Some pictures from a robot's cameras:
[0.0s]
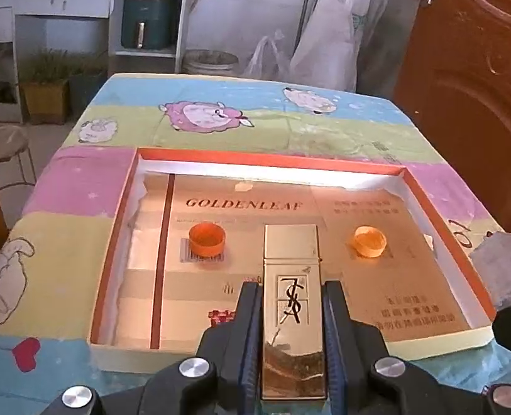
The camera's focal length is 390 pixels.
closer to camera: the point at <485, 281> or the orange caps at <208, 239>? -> The point at <485, 281>
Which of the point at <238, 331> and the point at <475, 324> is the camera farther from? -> The point at <475, 324>
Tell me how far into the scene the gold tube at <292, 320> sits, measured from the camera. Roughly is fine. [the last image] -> 4in
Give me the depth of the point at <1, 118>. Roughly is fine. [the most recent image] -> 66in
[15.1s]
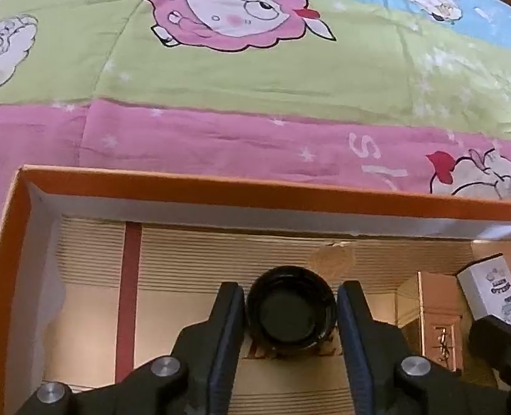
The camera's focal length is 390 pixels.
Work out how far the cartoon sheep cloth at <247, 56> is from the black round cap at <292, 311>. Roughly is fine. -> 6in
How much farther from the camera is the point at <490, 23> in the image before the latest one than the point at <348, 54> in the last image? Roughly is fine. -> 18in
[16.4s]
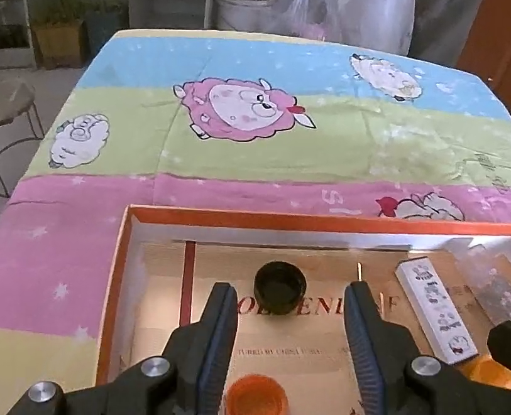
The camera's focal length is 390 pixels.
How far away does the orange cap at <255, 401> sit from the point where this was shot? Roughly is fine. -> 7in
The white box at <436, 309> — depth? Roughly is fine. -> 8in
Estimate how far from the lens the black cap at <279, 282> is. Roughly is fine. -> 9in
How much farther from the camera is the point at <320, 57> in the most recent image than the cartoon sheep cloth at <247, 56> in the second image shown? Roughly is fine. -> 10in
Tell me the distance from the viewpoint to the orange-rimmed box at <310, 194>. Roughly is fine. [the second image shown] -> 5in
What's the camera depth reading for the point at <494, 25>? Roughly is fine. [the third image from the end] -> 26in
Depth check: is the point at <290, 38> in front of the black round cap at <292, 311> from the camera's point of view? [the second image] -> No
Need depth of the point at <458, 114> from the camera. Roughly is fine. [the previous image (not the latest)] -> 8in
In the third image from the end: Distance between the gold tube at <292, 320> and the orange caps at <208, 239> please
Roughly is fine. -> 8in
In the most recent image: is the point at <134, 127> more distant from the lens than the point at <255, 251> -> Yes
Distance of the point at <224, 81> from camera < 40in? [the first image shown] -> Yes
